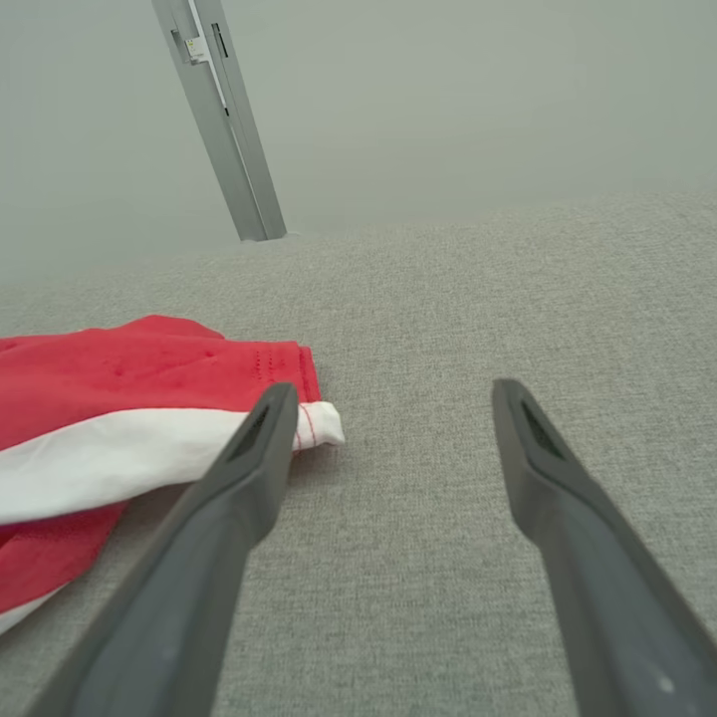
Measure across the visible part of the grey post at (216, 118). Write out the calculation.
True size ~ 7.4 cm
Edge pixels: (197, 125), (250, 107)
Apparent size = sqrt((250 - 197)**2 + (125 - 107)**2) = 56 px
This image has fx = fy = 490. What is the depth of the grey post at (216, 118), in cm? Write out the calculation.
Distance from the camera = focal length * true size / apparent size = 490 * 7.4 / 56 = 64.8 cm
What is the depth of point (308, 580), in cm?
16.1
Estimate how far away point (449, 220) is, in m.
0.37
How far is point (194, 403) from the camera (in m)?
0.18
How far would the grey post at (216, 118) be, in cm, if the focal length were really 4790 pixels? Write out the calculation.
Distance from the camera = focal length * true size / apparent size = 4790 * 7.4 / 56 = 633.0 cm
